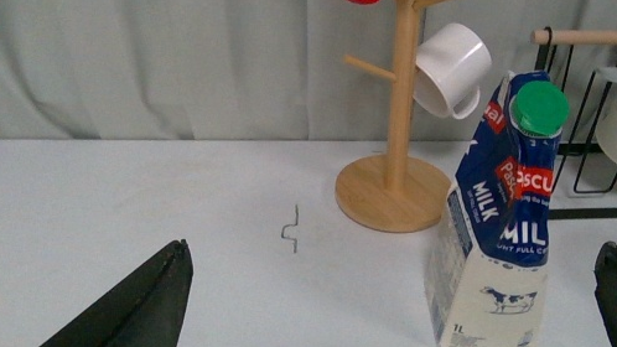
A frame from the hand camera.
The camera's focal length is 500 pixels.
Q: Would it be a mistake to say the green cap at (539, 108) is smaller than the cup? Return JSON.
A: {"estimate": "no"}
Q: Suppose a depth sensor's output is colored so far things are bright and near things are dark. Which of the green cap at (539, 108) or the cup shows up brighter? Return JSON.
A: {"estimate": "the cup"}
Q: Suppose a depth sensor read the green cap at (539, 108) as exactly as far away as the wooden mug tree, and the reading for the wooden mug tree was accurate. Was the reading for the green cap at (539, 108) too high or too low? Return JSON.
A: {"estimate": "too high"}
Q: Discarding the one that sits lower in the picture, which of the cup or the wooden mug tree is kept? Return JSON.
A: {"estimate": "the cup"}
Q: Using only one horizontal arrow key, which one, right or left, walks a crosshair from the wooden mug tree onto the green cap at (539, 108)? Return JSON.
A: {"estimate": "right"}
Q: Should the robot plan a narrower path for the green cap at (539, 108) than for the cup? Return JSON.
A: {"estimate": "yes"}
